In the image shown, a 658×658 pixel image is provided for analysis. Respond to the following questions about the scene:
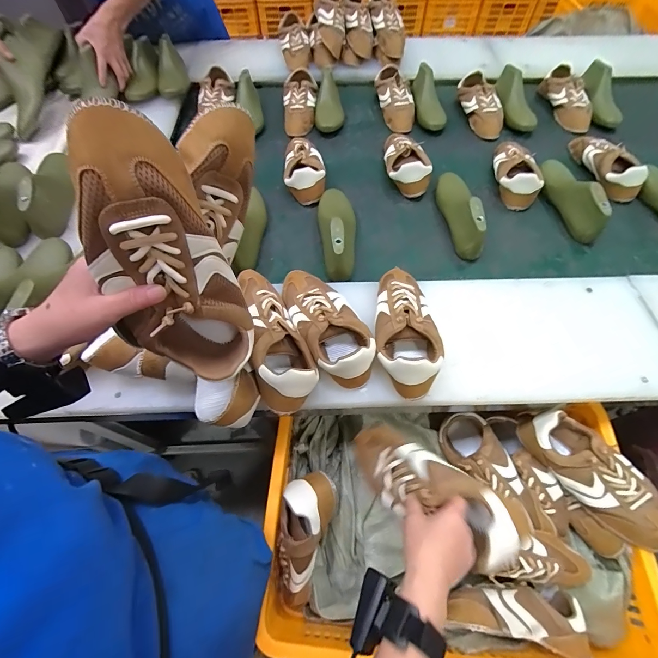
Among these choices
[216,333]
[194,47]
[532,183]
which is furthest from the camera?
[194,47]

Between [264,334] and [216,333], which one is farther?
[264,334]

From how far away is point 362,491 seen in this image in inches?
24.59

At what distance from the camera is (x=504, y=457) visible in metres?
0.590

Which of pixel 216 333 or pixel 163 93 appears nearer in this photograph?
pixel 216 333

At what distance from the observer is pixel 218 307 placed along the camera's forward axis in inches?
12.92

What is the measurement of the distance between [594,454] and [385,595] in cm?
43.1

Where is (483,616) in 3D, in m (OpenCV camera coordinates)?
(0.225, 0.418, 0.488)

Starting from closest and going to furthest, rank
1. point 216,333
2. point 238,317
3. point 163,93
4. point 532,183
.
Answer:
point 238,317 → point 216,333 → point 532,183 → point 163,93

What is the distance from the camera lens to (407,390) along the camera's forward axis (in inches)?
20.41

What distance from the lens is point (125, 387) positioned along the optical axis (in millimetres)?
550

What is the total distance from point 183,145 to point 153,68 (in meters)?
1.058

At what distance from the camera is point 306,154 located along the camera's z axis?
2.817 ft

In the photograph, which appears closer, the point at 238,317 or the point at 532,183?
the point at 238,317

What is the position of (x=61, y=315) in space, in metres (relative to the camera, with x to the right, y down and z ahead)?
(-0.220, -0.011, 0.277)

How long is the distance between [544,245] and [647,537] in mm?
581

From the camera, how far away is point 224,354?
0.384 meters

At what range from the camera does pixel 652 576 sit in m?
0.529

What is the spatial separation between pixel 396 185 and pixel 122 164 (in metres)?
0.729

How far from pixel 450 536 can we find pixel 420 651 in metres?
0.107

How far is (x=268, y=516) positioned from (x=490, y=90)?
49.76 inches

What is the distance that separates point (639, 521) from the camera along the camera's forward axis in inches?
20.43

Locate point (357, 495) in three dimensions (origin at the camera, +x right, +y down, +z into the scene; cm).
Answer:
(5.2, 30.6, 61.7)
